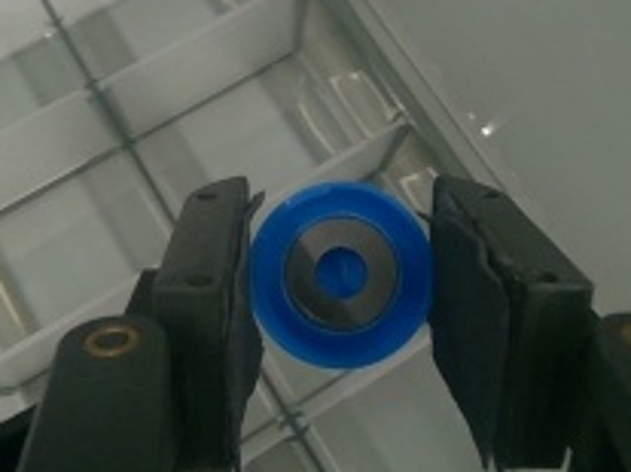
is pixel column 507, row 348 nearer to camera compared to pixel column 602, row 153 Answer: yes
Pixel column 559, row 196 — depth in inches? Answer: ~8.2 in
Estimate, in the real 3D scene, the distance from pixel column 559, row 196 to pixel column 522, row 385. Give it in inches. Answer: ~5.9 in
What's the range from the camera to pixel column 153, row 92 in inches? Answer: ~7.2 in
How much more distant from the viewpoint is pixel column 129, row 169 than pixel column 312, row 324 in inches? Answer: ~4.4 in
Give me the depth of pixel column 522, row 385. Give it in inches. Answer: ~2.9 in
